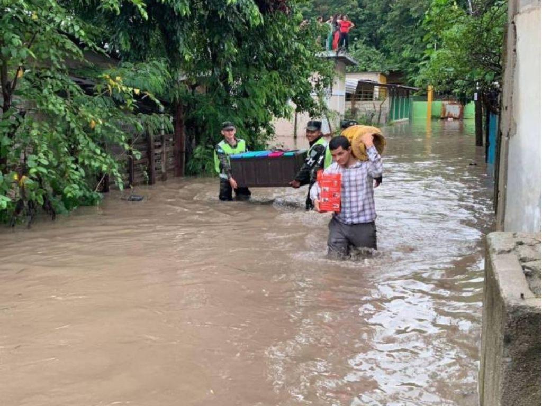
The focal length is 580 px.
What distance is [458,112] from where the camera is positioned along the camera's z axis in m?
49.1

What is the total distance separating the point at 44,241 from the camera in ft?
23.9

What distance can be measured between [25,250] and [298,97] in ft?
35.9

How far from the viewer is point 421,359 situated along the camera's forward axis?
13.6ft

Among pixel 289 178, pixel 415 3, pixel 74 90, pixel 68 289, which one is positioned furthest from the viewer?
pixel 415 3

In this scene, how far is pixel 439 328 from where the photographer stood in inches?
186

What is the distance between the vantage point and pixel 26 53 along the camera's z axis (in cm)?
679

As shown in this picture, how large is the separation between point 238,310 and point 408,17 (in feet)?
157

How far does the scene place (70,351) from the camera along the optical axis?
4148mm

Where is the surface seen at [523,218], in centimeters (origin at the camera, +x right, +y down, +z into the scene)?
(227, 14, 527)

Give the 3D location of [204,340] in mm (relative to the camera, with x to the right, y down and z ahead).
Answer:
(-501, 1036, 4410)

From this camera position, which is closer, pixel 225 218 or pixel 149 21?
pixel 225 218

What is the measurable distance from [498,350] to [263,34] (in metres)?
11.9

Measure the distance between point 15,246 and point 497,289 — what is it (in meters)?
6.03

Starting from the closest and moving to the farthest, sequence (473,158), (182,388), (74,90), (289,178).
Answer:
(182,388), (74,90), (289,178), (473,158)

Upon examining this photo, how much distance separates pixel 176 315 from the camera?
16.1 feet

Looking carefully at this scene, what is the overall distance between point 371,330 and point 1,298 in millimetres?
3261

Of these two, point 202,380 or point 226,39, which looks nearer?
point 202,380

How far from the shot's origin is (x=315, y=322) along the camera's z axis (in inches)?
189

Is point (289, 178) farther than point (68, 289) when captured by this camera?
Yes

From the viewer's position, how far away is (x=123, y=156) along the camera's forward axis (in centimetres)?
1159

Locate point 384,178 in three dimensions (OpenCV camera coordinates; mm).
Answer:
(2693, -584, 13867)

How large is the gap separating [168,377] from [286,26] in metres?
11.5
